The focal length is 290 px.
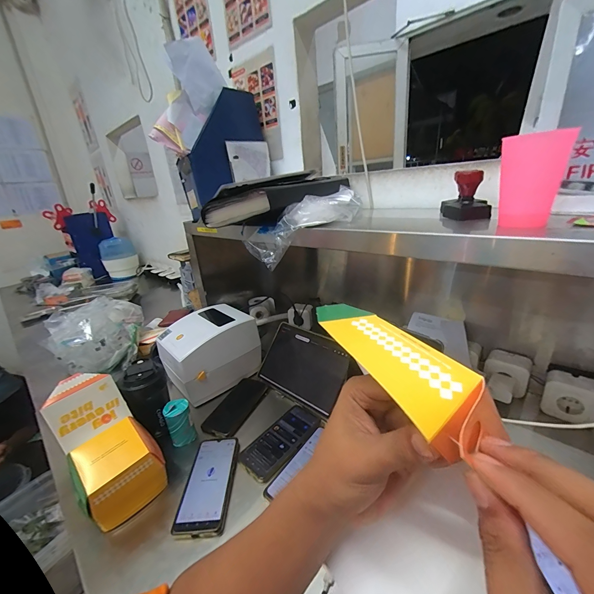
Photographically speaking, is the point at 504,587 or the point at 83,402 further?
the point at 83,402

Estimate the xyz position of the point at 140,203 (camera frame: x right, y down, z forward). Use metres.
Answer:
(-1.018, -0.608, 1.884)

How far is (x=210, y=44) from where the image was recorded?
1001mm

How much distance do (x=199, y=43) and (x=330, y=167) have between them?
48.1cm

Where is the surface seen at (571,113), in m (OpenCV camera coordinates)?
(0.403, -0.268, 0.422)

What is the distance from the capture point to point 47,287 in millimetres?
1621

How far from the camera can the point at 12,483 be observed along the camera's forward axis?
1.282 m

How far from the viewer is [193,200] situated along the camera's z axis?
0.876m

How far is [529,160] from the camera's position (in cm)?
36.8

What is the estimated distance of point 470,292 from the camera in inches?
28.77

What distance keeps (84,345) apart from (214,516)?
0.662 m

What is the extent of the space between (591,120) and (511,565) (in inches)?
22.51

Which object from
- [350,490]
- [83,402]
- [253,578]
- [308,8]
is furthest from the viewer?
[308,8]

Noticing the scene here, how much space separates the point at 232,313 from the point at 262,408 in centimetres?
28.1

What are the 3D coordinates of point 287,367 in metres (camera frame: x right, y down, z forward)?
(-0.026, 0.191, 0.777)

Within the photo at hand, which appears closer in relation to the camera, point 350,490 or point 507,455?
point 507,455

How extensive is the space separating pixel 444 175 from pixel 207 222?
22.30 inches

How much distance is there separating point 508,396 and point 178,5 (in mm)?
1590

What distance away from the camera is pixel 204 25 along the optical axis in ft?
3.239

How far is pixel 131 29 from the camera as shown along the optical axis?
111.4cm

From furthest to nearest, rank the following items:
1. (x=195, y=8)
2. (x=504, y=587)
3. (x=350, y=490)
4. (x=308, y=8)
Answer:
(x=195, y=8), (x=308, y=8), (x=350, y=490), (x=504, y=587)

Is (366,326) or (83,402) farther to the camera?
(83,402)

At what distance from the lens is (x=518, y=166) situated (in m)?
0.377
